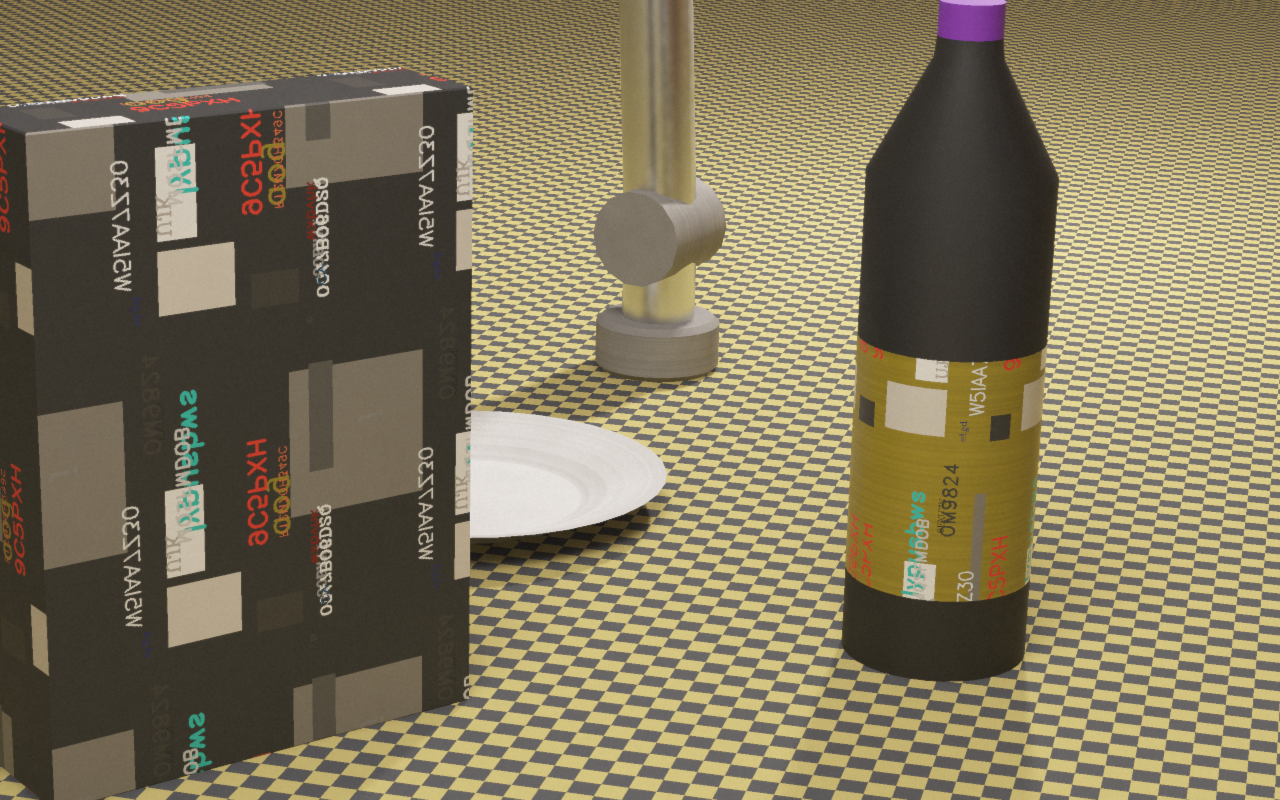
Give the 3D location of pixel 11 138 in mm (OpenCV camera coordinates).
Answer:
(-239, -99, 995)

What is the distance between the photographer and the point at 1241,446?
1.580 metres

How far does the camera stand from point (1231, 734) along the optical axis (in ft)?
3.841

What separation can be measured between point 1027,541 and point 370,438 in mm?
319

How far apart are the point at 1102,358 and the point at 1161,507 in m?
0.306

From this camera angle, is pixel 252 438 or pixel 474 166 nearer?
pixel 252 438

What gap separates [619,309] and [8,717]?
70.0 centimetres

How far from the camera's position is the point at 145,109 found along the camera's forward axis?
1036 millimetres

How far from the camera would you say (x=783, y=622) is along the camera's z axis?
1.287 metres

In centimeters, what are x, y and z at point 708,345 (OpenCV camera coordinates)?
(4.4, -3.5, 168.6)

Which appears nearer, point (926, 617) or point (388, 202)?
point (388, 202)

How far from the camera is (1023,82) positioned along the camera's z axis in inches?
110.09

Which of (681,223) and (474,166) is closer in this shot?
(681,223)

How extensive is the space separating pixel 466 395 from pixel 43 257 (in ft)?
0.702

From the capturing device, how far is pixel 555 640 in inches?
49.48

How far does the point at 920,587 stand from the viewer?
1.208 m

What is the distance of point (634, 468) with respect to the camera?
1.462 metres
